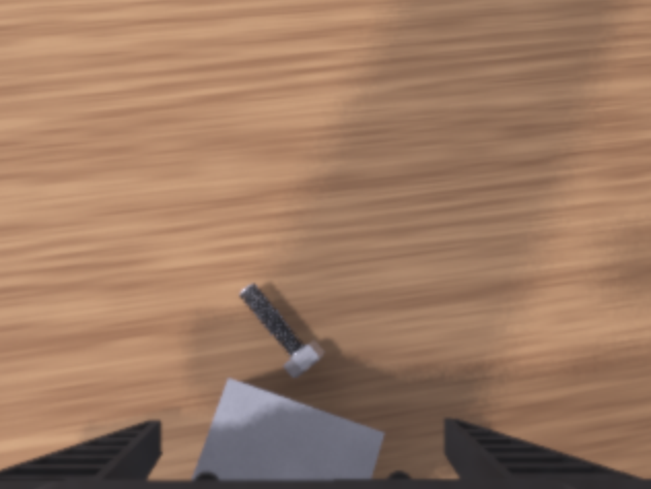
How far off is the surface at (196, 178) from the bolt at (281, 331) in cm? Just the number. 6.8
Estimate the camera's range to the surface at (584, 370). In cm, please. Just the number. 18.9
In this image, is the surface at (198, 217) over 12 centimetres away from the camera? Yes or no? yes
Guess how far the bolt at (281, 331) is from the lens. In cm, please. Just the number. 16.8
